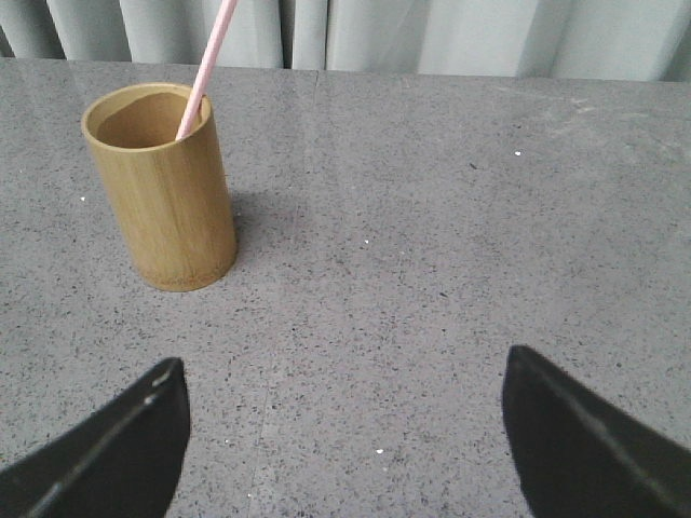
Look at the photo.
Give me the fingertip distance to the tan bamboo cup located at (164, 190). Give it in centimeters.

25.0 cm.

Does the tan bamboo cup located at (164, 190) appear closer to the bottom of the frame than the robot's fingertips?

No.

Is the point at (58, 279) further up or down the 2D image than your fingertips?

Up.

